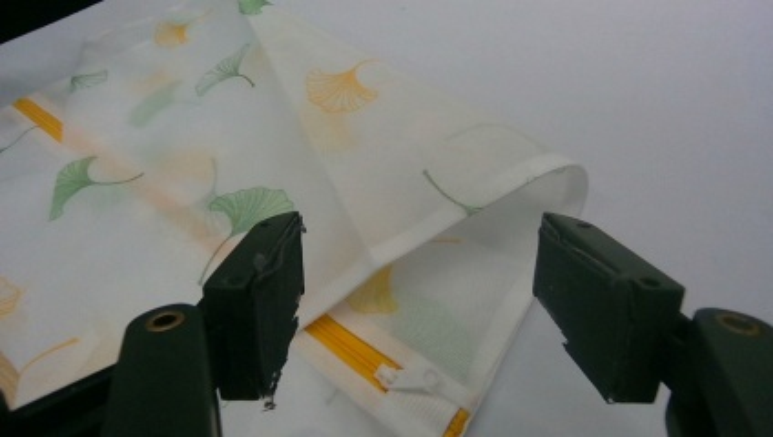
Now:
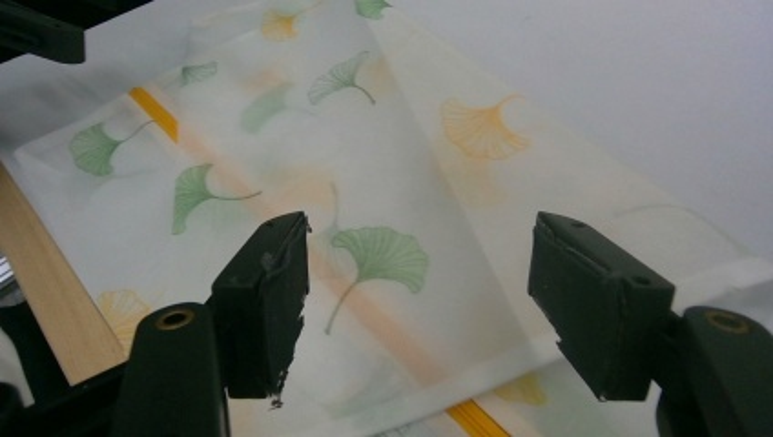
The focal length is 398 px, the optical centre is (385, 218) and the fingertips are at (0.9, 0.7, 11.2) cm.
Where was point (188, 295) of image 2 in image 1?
[61, 273]
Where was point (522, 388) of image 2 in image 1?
[376, 299]
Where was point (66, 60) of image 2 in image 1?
out of view
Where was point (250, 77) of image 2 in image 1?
[141, 80]
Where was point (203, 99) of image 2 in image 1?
[91, 102]
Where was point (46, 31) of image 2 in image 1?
out of view
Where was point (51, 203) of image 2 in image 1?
out of view
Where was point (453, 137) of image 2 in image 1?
[314, 99]
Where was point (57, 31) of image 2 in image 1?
out of view
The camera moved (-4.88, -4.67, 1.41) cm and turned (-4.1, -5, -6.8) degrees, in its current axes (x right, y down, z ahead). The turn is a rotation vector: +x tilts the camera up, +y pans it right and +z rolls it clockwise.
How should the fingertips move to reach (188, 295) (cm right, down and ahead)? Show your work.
Same point in image 1: (61, 273)
Lens distortion: small
With the camera's turn undone = (61, 273) rotated by (4.1, 5, 6.8) degrees = (114, 208)
Parallax in y = 208 - 295 = -87 px
Pixels from centre = 208 - 218 = -10 px
Depth = (focal length * move down - pixels from centre * move ahead) / parallax = (398 * (-4.67) - (-10) * 1.41) / (-87) = (-1858.66 - (-14.1)) / (-87) = -1844.56 / (-87) = 21.2 cm
Right of the camera = (x - centre x) * depth / focal length = (188 - 385) * 21.2 / 398 = -10.5 cm
Down from the camera = (y - centre y) * depth / focal length = (295 - 218) * 21.2 / 398 = 4.1 cm
Offset = (right, down, depth) - fingertips = (-10.5, 4.1, 21.2) - (0.9, 0.7, 11.2) = (-11.4, 3.4, 10.0) cm
If I closed now, would that point be between the fingertips? no
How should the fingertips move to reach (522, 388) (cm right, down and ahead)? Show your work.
Same point in image 1: (376, 299)
Lens distortion: small
With the camera's turn undone = (376, 299) rotated by (4.1, 5, 6.8) degrees = (403, 270)
Parallax in x = 403 - 522 = -119 px
Pixels from centre = 403 - 385 = 18 px
Depth = (focal length * move right - pixels from centre * move ahead) / parallax = (398 * (-4.88) - 18 * 1.41) / (-119) = (-1942.24 - 25.38) / (-119) = -1967.62 / (-119) = 16.5 cm
Right of the camera = (x - centre x) * depth / focal length = (522 - 385) * 16.5 / 398 = 5.7 cm
Down from the camera = (y - centre y) * depth / focal length = (388 - 218) * 16.5 / 398 = 7.0 cm
Offset = (right, down, depth) - fingertips = (5.7, 7.0, 16.5) - (0.9, 0.7, 11.2) = (4.8, 6.3, 5.3) cm
If I closed now, would that point be between the fingertips? no
